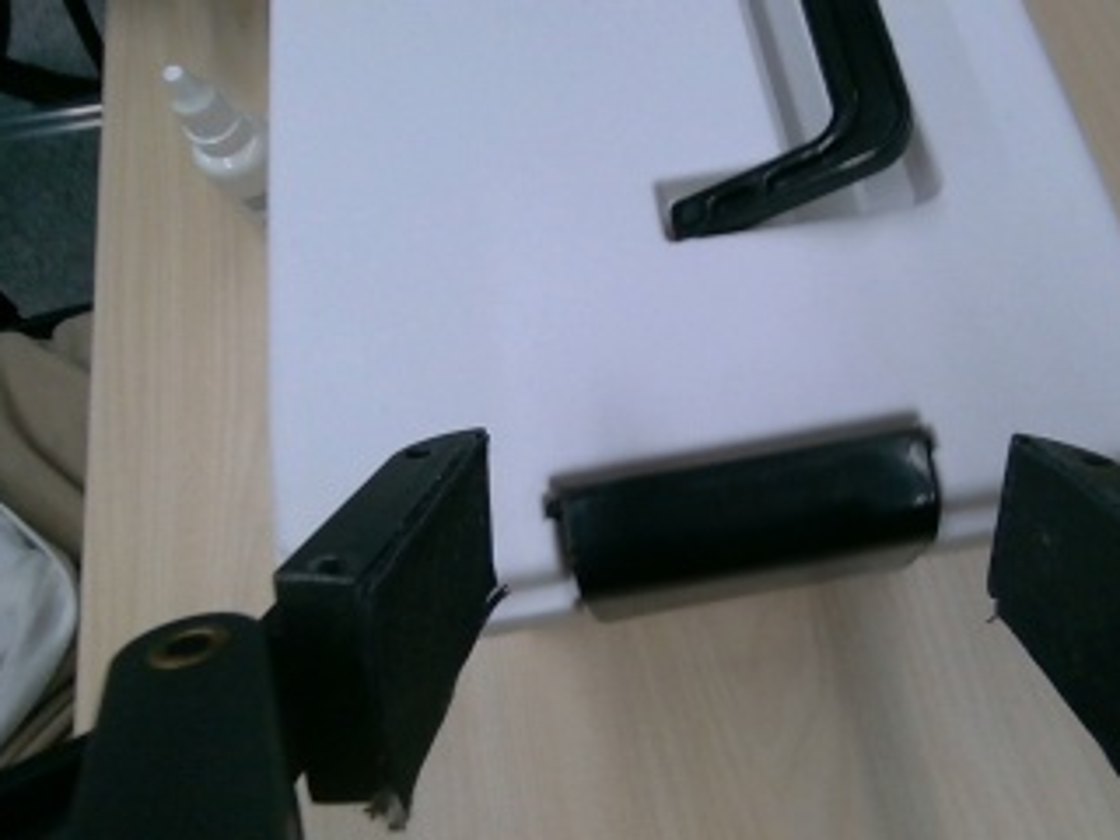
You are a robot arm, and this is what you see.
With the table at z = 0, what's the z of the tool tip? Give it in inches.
6.8 inches.
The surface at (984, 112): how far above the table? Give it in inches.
5.7 inches.
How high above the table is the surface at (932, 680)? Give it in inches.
0.0 inches.
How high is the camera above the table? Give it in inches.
11.0 inches.
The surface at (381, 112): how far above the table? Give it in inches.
5.7 inches.
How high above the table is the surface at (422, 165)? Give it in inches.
5.7 inches.
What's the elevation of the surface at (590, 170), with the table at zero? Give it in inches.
5.7 inches.
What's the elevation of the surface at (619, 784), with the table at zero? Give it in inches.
0.0 inches.
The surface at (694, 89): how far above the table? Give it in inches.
5.7 inches.
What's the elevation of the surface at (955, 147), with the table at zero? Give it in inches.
5.7 inches.
